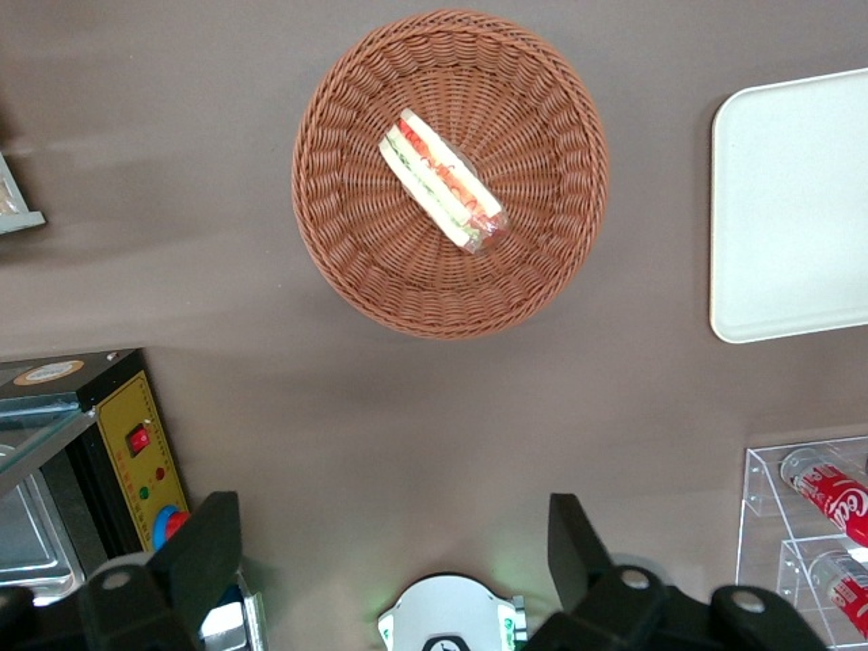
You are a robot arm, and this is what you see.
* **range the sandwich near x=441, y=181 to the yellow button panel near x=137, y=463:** 43.4 centimeters
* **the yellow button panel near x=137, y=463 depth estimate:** 55.6 centimeters
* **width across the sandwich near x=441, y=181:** 5.4 centimeters
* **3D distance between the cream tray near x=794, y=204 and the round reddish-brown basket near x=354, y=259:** 46.2 centimeters
